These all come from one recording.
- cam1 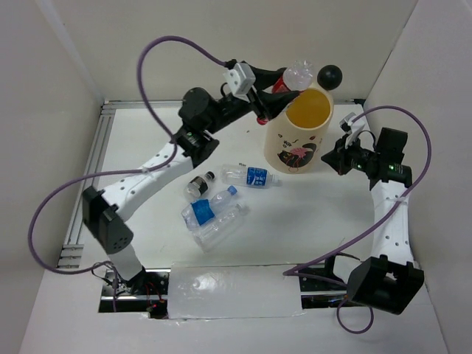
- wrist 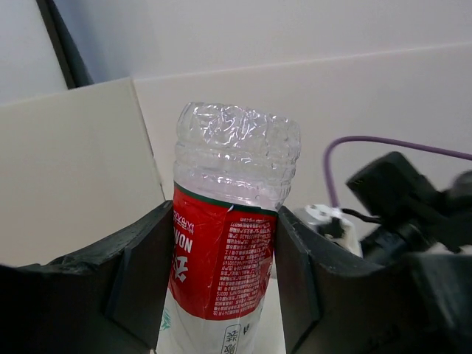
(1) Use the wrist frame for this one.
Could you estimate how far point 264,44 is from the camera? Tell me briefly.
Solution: Around 22.4 inches.
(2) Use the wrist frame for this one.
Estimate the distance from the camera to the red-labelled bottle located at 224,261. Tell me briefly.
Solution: Roughly 4.7 inches from the viewpoint.
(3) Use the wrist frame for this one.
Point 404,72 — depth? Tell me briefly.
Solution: Roughly 19.6 inches.
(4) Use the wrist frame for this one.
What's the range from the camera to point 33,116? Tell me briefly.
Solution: Depth: 20.1 inches.
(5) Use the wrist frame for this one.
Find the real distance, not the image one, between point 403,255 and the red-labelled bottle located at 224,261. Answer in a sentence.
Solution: I get 11.1 inches.
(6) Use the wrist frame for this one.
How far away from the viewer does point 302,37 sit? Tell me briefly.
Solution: Estimated at 21.3 inches.
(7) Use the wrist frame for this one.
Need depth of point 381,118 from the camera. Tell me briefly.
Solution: Around 21.4 inches.
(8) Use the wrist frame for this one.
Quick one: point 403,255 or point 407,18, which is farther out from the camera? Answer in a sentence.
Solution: I'd go with point 407,18.
